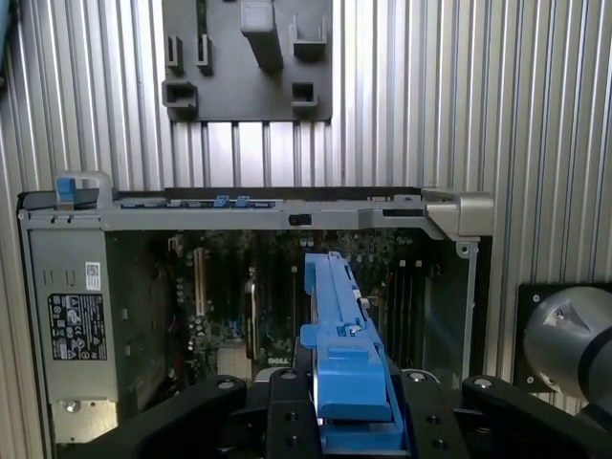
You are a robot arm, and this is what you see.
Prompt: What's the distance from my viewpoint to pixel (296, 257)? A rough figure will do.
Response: approx. 49 centimeters

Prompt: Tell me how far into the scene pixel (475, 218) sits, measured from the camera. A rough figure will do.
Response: approx. 33 centimeters

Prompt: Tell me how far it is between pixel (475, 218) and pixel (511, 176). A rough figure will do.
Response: approx. 21 centimeters

